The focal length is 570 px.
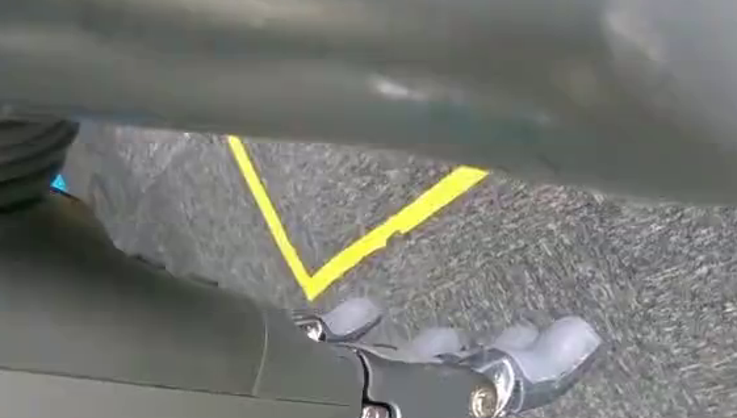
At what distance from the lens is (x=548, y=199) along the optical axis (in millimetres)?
784

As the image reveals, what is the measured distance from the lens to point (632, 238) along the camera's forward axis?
0.71m

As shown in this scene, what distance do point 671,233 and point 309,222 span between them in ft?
2.28

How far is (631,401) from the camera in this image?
0.73 metres

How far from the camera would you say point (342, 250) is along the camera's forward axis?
1102 mm

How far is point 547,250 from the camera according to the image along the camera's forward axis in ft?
2.62

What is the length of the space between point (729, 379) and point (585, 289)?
204mm

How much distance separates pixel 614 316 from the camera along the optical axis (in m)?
0.74

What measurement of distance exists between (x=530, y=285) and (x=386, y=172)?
0.32 meters

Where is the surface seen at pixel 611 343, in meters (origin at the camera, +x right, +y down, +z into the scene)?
(0.331, 0.184, 0.745)

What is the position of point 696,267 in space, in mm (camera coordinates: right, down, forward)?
(403, 73, 655)

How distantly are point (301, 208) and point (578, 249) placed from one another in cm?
59.3

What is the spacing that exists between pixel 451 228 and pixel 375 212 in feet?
0.56

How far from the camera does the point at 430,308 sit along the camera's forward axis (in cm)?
96.6

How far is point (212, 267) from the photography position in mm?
1436

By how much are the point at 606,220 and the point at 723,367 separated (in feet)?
0.74

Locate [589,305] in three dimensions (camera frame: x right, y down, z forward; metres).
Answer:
(0.307, 0.134, 0.762)

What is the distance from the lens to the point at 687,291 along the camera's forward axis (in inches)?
26.26
